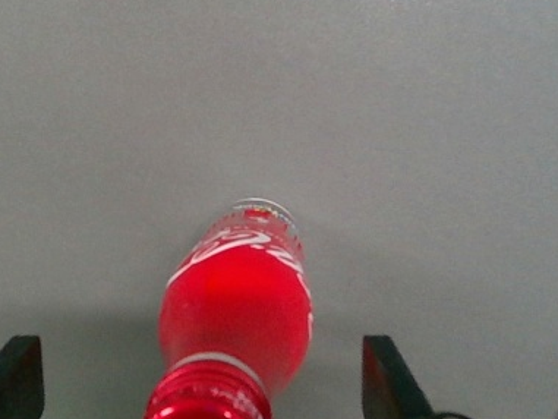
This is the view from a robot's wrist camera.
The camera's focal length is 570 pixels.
**Which is closer: the surface at <317, 399>, the bottle at <237, 317>?**
The bottle at <237, 317>.

**Between the surface at <385, 22> and the surface at <91, 260>, how far is it? Answer in inches. A rough figure will do.**
About 8 inches.

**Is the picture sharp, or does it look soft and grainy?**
Soft and grainy

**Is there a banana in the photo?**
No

**Estimate the true distance between the surface at <532, 358> and the bottle at <237, 317>. Answer in inches. A rough figure will do.**
About 9 inches.

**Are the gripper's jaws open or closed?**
Open

**Straight-line distance, the surface at <422, 198> to the surface at <295, 284>? Answer in inches. A rough figure will do.**
About 6 inches.

